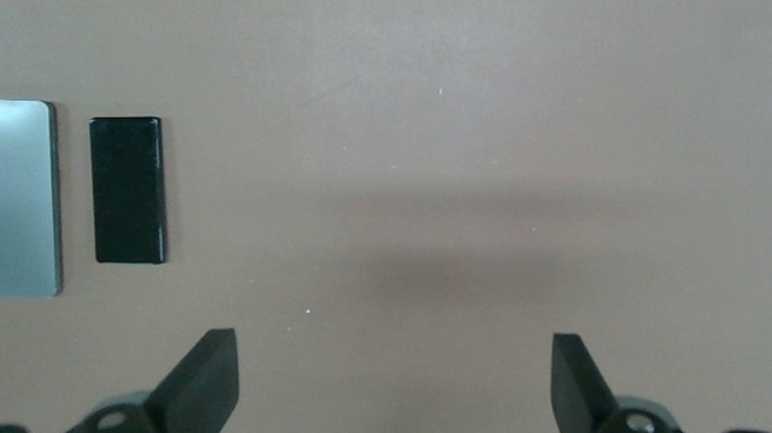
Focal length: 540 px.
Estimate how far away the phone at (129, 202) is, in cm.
58.1
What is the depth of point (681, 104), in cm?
55.9
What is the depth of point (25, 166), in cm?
56.0
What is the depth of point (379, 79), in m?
0.56
